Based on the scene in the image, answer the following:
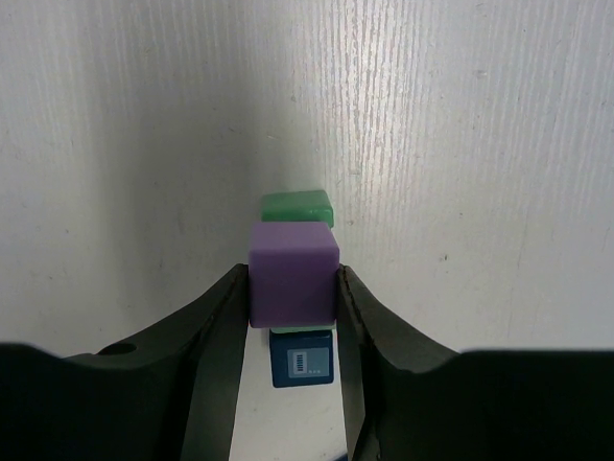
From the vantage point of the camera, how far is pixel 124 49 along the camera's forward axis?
172 mm

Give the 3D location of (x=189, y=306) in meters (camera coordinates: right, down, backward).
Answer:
(-0.029, 0.019, -0.102)

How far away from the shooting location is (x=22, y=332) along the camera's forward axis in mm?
214

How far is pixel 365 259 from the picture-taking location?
210mm

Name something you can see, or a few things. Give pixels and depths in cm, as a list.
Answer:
- purple cube (292, 270): 13.4 cm
- green block (298, 207): 17.0 cm
- blue block (303, 362): 19.3 cm

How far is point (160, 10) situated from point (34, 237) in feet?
0.398

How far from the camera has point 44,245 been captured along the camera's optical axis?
198 millimetres

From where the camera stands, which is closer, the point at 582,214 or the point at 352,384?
the point at 352,384

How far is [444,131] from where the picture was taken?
19.0 cm

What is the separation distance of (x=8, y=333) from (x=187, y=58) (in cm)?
17.0

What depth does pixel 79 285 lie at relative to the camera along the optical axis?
206mm

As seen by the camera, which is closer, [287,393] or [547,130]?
[547,130]

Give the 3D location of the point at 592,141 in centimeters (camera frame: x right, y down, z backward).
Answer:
(13.9, -4.3, -19.5)

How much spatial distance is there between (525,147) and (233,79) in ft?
0.462

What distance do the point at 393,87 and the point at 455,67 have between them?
2.9 cm

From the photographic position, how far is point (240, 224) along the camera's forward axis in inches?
7.86

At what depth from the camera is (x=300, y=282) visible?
0.445ft

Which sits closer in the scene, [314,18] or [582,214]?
[314,18]
